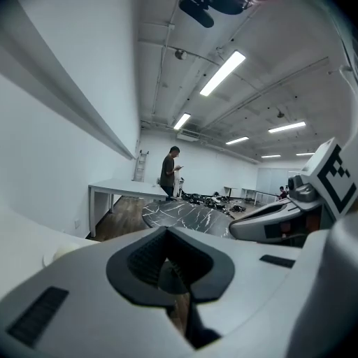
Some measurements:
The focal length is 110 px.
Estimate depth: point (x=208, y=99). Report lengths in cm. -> 277.4 centimeters
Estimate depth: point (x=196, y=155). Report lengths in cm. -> 542.1 centimeters
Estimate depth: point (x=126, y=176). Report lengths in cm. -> 330.2 centimeters
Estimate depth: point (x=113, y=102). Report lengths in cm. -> 97.2 centimeters
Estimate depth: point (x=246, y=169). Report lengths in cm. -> 631.0 centimeters
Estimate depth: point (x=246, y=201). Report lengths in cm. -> 575.6 centimeters
